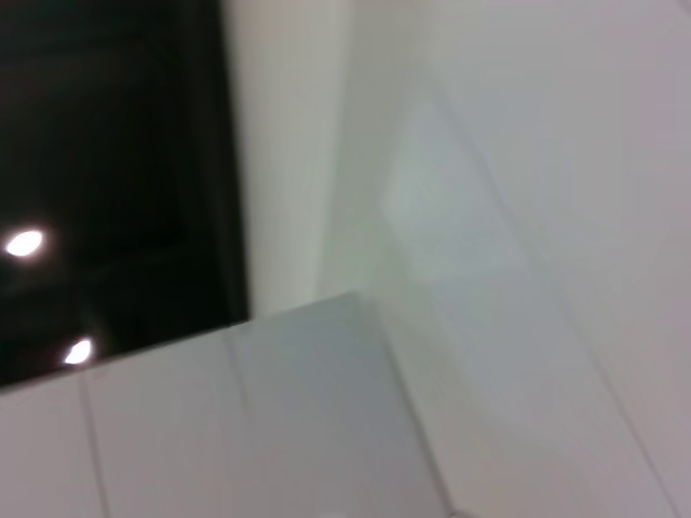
- lens-to-spot at pixel (168, 486) distance (metres): 1.135
- the spot at pixel (147, 501) range from camera (metres): 1.115
- relative depth the spot at pixel (275, 336) wrt the spot at pixel (395, 472) (metres): 0.209
- the spot at pixel (348, 472) distance from viewpoint (metres): 1.153
